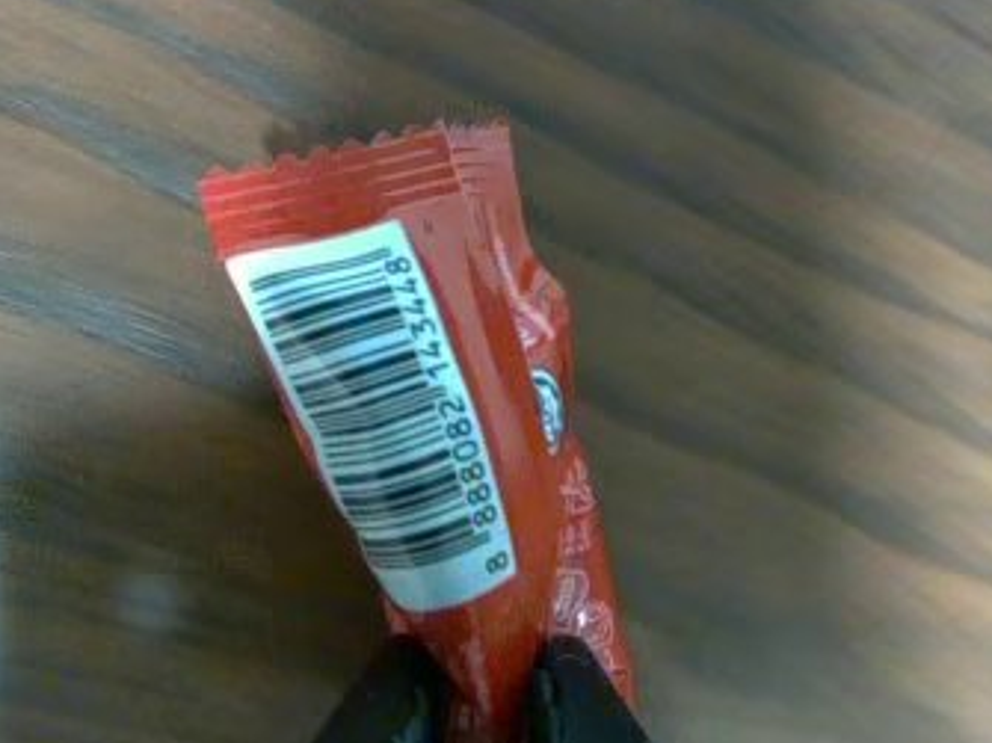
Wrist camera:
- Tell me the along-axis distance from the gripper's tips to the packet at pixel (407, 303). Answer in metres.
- 0.006 m.
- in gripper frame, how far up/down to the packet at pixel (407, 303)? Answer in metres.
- 0.039 m up.
